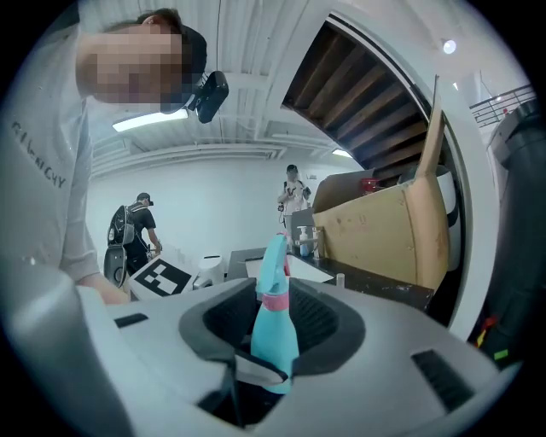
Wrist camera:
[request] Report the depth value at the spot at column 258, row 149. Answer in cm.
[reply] approximately 239.4 cm
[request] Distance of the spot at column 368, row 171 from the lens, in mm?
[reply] approximately 701 mm
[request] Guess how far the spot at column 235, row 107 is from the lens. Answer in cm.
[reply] approximately 161.9 cm
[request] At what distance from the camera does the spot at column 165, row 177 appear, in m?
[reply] approximately 2.189 m
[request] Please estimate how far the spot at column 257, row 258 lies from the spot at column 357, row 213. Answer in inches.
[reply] approximately 23.2 in
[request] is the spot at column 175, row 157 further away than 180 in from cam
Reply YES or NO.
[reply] NO
